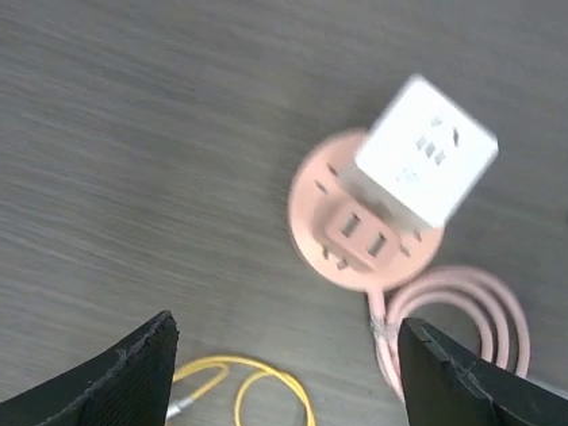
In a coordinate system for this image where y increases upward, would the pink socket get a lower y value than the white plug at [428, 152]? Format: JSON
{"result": "yes"}

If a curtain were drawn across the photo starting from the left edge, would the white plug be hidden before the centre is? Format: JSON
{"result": "no"}

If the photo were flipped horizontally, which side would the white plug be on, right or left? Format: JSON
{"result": "left"}

